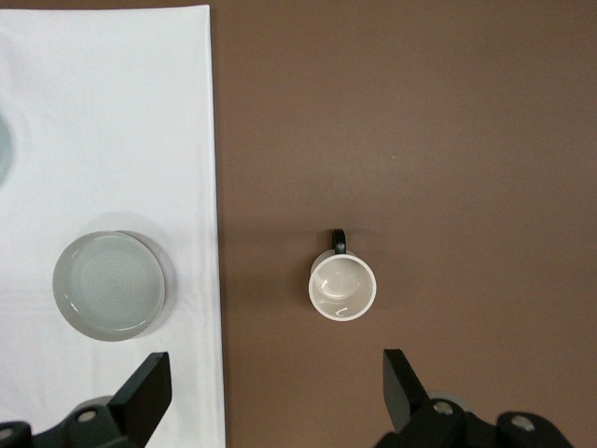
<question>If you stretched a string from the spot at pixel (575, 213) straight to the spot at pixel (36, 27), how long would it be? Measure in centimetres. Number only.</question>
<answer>89.2</answer>
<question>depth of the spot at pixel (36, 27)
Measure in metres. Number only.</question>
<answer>0.557</answer>
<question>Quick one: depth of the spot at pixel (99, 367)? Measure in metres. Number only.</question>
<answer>0.611</answer>
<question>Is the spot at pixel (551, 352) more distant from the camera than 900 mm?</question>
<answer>no</answer>
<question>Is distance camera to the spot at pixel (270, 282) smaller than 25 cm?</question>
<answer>no</answer>
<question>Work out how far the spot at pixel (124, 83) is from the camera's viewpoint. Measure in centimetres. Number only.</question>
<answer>56.3</answer>
